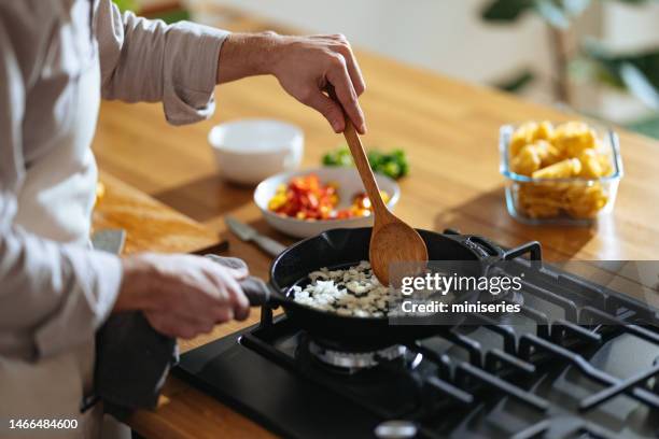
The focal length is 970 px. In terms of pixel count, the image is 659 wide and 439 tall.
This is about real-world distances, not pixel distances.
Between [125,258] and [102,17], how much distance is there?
1.63 feet

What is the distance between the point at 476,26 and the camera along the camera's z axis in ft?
13.9

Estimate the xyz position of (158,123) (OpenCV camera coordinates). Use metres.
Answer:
(-0.40, -0.22, 2.26)

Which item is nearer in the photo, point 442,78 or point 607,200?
point 607,200

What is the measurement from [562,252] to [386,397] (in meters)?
0.55

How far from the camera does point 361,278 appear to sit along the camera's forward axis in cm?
136

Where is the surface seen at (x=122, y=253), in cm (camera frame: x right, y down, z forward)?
(-35, 6, 163)

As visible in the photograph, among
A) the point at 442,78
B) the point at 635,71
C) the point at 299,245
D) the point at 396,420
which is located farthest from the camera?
the point at 635,71

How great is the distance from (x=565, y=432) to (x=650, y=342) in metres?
0.24

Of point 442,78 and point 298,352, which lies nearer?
point 298,352

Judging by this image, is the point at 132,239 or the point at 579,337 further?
the point at 132,239

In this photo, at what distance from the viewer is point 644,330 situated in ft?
4.16

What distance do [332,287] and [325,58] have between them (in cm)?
35

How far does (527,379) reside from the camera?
47.2 inches

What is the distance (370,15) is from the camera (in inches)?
155

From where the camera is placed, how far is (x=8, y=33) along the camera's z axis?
101cm

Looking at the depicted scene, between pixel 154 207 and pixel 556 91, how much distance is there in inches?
115

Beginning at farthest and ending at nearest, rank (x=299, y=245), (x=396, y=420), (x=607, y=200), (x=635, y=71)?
(x=635, y=71) > (x=607, y=200) > (x=299, y=245) > (x=396, y=420)

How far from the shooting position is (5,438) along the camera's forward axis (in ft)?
3.98

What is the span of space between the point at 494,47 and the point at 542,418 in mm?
3412

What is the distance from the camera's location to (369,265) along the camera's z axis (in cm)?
141

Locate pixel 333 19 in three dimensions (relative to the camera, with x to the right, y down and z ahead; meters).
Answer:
(0.01, -0.79, 3.87)

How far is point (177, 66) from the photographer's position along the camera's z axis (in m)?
1.52
